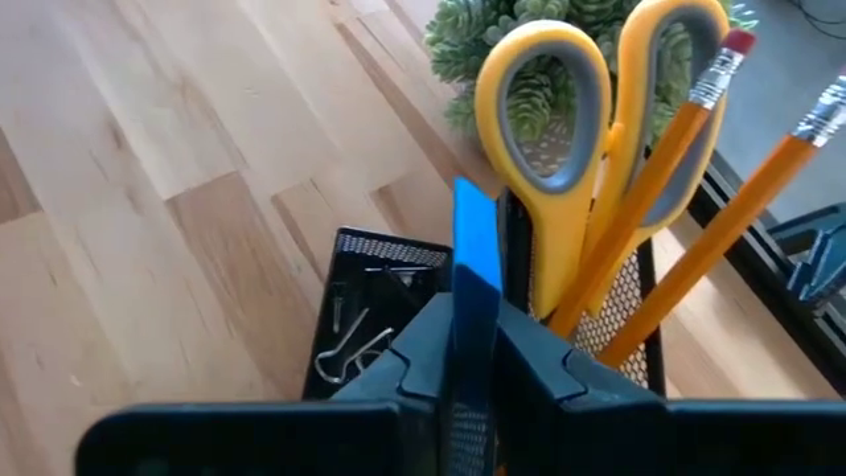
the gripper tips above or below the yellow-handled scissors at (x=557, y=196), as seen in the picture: Below.
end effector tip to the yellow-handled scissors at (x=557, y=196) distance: 4.5 cm.
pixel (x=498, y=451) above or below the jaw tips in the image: Below.
